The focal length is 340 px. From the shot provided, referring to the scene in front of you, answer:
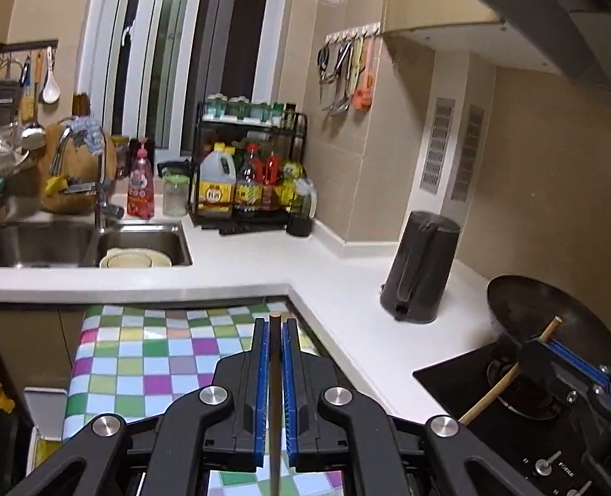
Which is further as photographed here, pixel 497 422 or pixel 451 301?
pixel 451 301

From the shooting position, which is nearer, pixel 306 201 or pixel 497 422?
pixel 497 422

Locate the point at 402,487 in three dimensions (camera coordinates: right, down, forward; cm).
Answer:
(1.9, 4.5, 5.1)

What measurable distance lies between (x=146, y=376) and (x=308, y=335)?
1.226 ft

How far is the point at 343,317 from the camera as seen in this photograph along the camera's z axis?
2.538 feet

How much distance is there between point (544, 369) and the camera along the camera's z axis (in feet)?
0.42

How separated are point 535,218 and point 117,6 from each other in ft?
5.33

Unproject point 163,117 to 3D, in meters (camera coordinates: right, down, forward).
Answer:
(-0.553, -0.517, 1.202)

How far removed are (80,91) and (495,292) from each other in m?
1.44

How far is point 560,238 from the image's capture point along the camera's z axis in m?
0.75

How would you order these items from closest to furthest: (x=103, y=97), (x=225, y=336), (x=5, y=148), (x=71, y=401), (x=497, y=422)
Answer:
1. (x=71, y=401)
2. (x=497, y=422)
3. (x=225, y=336)
4. (x=5, y=148)
5. (x=103, y=97)

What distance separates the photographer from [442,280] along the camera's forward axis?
774 millimetres

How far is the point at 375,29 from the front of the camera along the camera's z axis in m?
0.84

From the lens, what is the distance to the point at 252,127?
1141 mm

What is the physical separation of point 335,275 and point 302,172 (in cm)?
46.3

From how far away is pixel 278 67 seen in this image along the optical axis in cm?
124.0

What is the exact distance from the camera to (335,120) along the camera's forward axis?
1.08 metres
